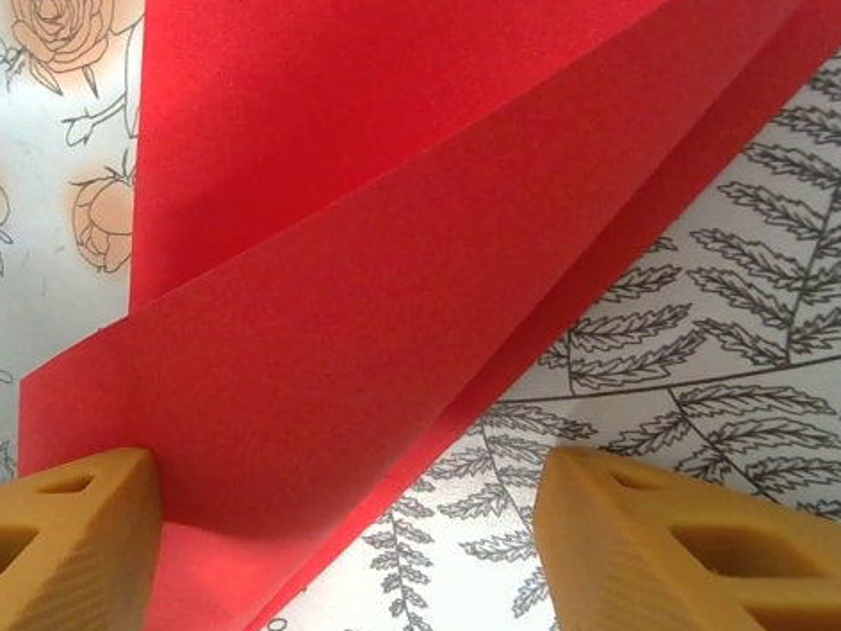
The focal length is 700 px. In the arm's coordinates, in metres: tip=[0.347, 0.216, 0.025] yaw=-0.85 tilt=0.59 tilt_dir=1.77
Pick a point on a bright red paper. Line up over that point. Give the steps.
Bright red paper: at (401, 286)
Spot straight below the gripper: (353, 482)
Error right in the picture ≈ 0.010 m
Error up in the picture ≈ 0.030 m
Picture right, in the arm's axes = (cos(yaw), sin(yaw)) = (cos(-0.85), sin(-0.85)) = (0.660, -0.751)
Picture up, in the arm's axes = (-sin(yaw), cos(yaw)) = (0.751, 0.660)
Move = error right × picture right + error up × picture up = 0.010 × (0.660, -0.751) + 0.030 × (0.751, 0.660) = (0.029, 0.012) m
Target = tip + move = (0.347, 0.216) + (0.029, 0.012) = (0.376, 0.228) m
Length of the move = √(0.029² + 0.012²) = 0.031 m
Lined up before the move (within 0.02 m)? 0.031 ≥ 0.02, so no
